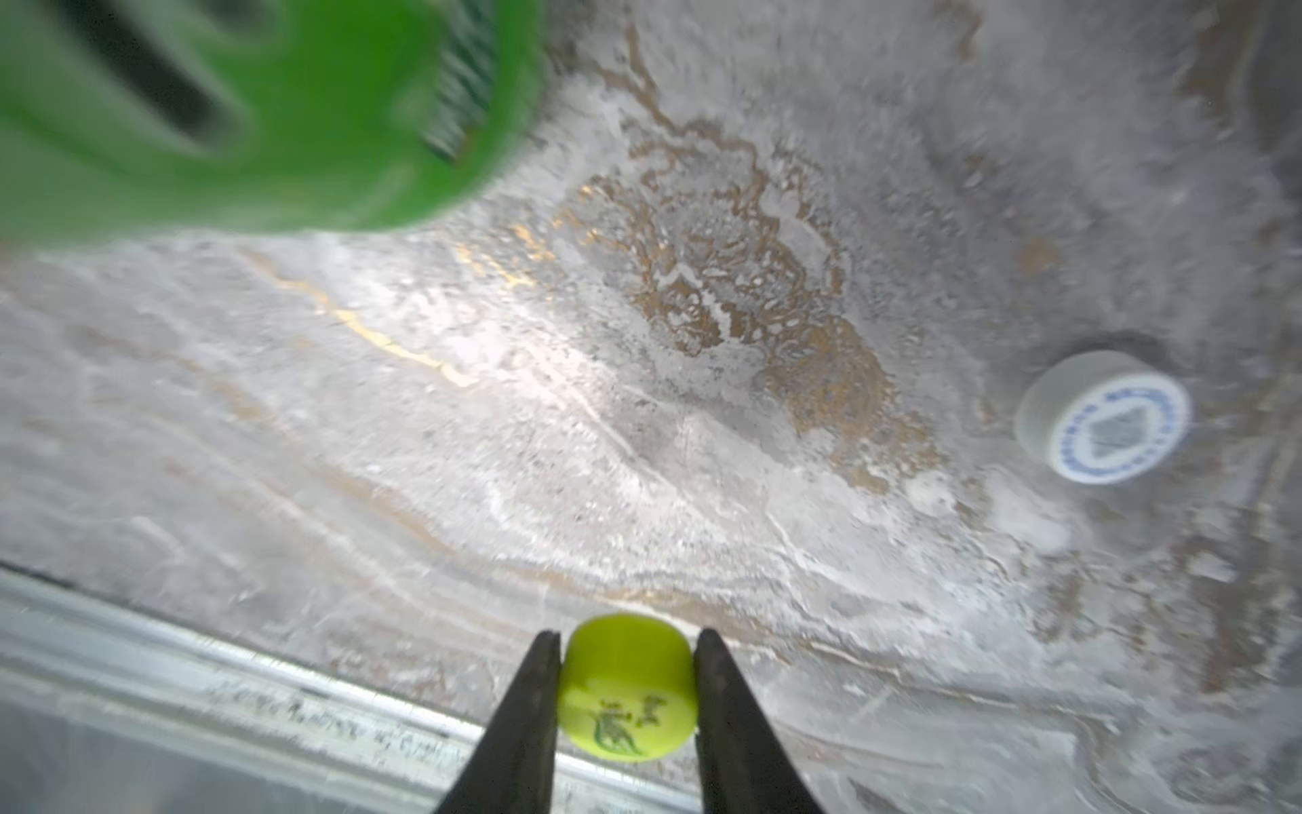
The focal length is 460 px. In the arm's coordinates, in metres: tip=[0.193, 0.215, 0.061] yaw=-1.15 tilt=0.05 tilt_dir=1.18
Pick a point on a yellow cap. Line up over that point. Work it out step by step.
Yellow cap: at (628, 688)
Where the gripper would land: (634, 658)
Error right in the image: about -0.001 m
Error up in the image: about 0.008 m, ignoring height (the point only appears below the landing spot because of the viewpoint)
Image right, in the arm's axes = (cos(yaw), sin(yaw)) = (cos(-1.15), sin(-1.15)) = (0.408, -0.913)
Image up, in the arm's axes = (-sin(yaw), cos(yaw)) = (0.913, 0.408)
Move = error right * image right + error up * image up = -0.001 * (0.408, -0.913) + 0.008 * (0.913, 0.408) = (0.007, 0.004) m
Target = tip + move = (0.193, 0.215) + (0.007, 0.004) = (0.200, 0.219) m
Distance to move = sqrt(0.007^2 + 0.004^2) = 0.008 m
Lined up to begin with (within 0.02 m)? 0.008 < 0.02, so yes
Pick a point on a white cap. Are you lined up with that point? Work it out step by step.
White cap: at (1107, 417)
Where the gripper would land: (634, 658)
Error right in the image: about 0.112 m
Error up in the image: about 0.037 m
Image right, in the arm's axes = (cos(yaw), sin(yaw)) = (cos(-1.15), sin(-1.15)) = (0.408, -0.913)
Image up, in the arm's axes = (-sin(yaw), cos(yaw)) = (0.913, 0.408)
Move = error right * image right + error up * image up = 0.112 * (0.408, -0.913) + 0.037 * (0.913, 0.408) = (0.079, -0.087) m
Target = tip + move = (0.193, 0.215) + (0.079, -0.087) = (0.272, 0.128) m
Distance to move = sqrt(0.079^2 + (-0.087)^2) = 0.118 m
Lined up (within 0.02 m)? 0.118 >= 0.02, so no
